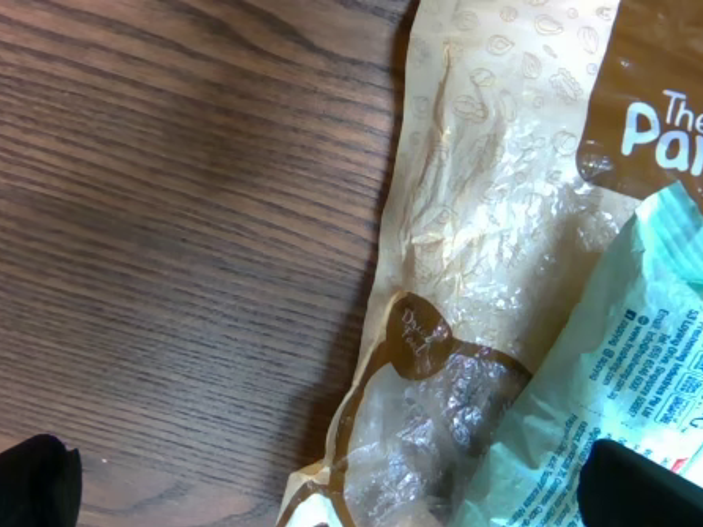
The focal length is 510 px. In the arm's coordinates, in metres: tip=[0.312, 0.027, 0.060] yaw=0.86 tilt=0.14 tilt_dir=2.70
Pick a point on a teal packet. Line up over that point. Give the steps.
Teal packet: at (672, 376)
Going straight down, the gripper lands at: (321, 321)
Offset right in the picture ≈ 0.065 m
Offset up in the picture ≈ 0.018 m (measured parallel to the ground, though from here the point appears below the landing spot)
Picture right, in the arm's axes = (cos(yaw), sin(yaw)) = (cos(0.86), sin(0.86)) = (0.652, 0.758)
Picture up, in the arm's axes = (-sin(yaw), cos(yaw)) = (-0.758, 0.652)
Move = offset right × picture right + offset up × picture up = 0.065 × (0.652, 0.758) + 0.018 × (-0.758, 0.652) = (0.029, 0.061) m
Goal = tip + move = (0.312, 0.027) + (0.029, 0.061) = (0.341, 0.088) m
Distance to move = √(0.029² + 0.061²) = 0.068 m
Lined up already (within 0.02 m)? 0.068 ≥ 0.02, so no
